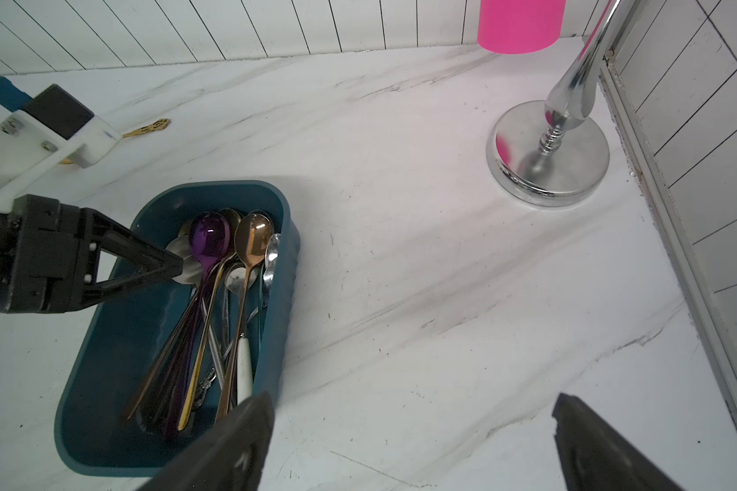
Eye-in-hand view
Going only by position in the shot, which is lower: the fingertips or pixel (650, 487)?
pixel (650, 487)
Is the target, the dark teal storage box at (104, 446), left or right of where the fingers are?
left
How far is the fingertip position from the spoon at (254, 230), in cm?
30.7
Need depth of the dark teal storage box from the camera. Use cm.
24.9
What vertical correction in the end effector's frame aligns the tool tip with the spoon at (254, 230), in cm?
down: 5.1
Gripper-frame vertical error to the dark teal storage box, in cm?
down: 16.7
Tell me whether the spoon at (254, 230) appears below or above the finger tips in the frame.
above
